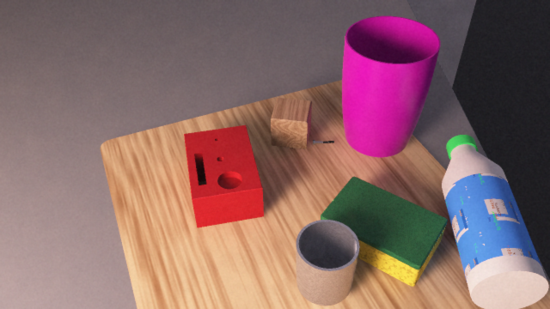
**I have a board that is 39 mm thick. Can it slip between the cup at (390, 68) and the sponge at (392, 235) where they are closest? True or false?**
true

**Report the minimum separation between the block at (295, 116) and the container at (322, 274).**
150 mm

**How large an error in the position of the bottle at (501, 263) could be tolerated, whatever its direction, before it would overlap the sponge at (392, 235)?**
5 mm

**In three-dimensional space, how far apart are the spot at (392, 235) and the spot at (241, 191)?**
146 mm

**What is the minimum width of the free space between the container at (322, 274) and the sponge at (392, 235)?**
13 mm

